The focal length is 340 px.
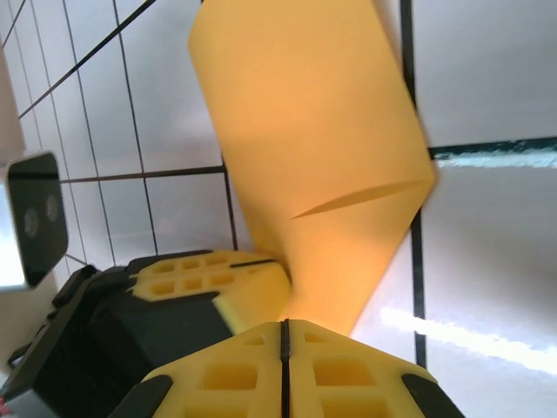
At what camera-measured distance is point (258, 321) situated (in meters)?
0.139

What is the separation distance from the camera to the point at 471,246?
102 millimetres

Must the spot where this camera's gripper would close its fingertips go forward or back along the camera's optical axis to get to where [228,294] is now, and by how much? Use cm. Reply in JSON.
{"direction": "forward", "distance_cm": 3.6}

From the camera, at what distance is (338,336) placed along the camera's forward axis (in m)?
0.079

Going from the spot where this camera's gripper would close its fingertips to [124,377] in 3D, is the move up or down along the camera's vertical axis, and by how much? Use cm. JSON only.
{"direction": "down", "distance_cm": 2.8}

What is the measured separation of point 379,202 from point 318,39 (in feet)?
0.207

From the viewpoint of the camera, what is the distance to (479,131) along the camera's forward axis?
9.4cm

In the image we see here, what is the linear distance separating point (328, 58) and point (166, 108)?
4.80 inches

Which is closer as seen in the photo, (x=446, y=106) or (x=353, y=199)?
(x=446, y=106)

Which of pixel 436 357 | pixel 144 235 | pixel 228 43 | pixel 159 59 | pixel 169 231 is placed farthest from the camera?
pixel 144 235

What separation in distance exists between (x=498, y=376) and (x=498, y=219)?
0.049 m

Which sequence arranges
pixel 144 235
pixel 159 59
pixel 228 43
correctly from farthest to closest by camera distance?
pixel 144 235 → pixel 159 59 → pixel 228 43

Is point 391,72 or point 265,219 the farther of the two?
point 265,219

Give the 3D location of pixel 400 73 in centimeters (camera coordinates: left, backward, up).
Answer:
(-3.8, -10.6, 4.3)

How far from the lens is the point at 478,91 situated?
9.2cm

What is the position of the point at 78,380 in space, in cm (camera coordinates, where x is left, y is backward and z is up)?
(6.6, -11.3, -5.6)

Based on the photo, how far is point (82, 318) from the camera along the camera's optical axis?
13.0cm

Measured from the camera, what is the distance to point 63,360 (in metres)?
0.111

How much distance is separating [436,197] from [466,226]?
0.012 metres

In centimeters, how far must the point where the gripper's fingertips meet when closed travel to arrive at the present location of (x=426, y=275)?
5.3

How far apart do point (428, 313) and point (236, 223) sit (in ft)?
0.337

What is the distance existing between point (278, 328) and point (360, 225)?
5.8cm

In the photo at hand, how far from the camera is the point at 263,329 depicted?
0.083 metres

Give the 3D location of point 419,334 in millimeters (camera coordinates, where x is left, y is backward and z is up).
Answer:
(-49, -119, -43)

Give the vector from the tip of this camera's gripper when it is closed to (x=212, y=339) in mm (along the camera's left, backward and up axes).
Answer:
(27, -37, -13)

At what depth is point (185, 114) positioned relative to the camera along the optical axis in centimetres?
19.5

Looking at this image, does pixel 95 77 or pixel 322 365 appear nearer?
pixel 322 365
